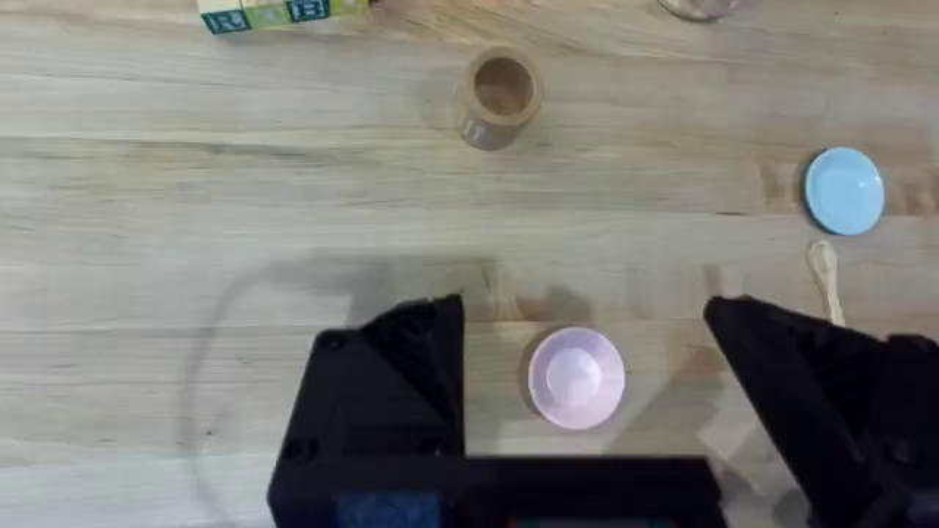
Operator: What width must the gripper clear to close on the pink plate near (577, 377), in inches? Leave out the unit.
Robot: 3.2
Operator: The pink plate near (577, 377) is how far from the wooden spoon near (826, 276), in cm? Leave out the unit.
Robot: 25.0
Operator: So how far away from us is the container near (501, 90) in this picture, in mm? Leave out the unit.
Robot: 417
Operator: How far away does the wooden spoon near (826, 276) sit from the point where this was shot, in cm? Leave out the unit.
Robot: 47.5
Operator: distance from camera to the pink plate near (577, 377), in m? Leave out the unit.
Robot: 0.428
